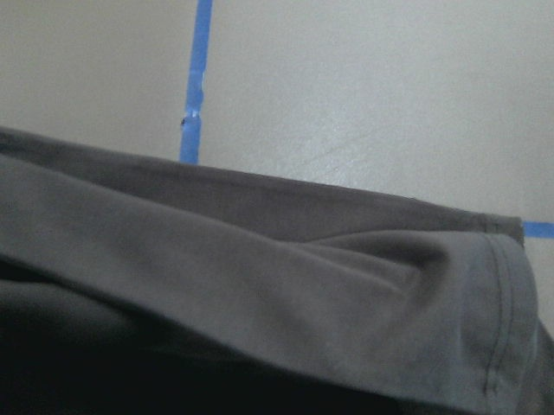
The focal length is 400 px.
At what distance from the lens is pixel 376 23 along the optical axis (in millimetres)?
301

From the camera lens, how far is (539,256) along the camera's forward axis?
22.2cm

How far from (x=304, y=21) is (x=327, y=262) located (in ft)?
0.625

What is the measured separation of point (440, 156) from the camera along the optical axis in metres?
0.246

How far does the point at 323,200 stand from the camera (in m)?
0.214

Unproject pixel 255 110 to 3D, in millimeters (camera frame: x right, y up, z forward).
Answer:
(-13, 58, 240)

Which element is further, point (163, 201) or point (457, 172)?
point (457, 172)

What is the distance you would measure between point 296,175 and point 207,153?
0.165 feet

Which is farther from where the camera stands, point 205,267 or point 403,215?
point 403,215

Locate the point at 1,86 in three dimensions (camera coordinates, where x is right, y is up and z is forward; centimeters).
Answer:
(-15.1, 6.5, 21.8)

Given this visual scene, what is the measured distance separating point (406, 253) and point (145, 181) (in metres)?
0.135

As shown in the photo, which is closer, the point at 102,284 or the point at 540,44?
the point at 102,284

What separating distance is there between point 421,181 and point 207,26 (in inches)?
6.78

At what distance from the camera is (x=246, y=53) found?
0.862 ft

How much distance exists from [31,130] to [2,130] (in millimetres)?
13

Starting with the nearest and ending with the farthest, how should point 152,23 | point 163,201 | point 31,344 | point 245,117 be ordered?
point 31,344
point 163,201
point 245,117
point 152,23

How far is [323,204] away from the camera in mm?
212

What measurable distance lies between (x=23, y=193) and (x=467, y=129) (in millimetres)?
257

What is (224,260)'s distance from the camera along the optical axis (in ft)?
0.586

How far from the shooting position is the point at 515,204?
0.778 ft

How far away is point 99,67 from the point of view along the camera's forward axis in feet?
0.774

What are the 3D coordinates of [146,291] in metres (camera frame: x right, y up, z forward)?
(-0.055, -0.036, 0.167)

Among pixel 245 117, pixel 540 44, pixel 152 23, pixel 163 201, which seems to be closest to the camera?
pixel 163 201
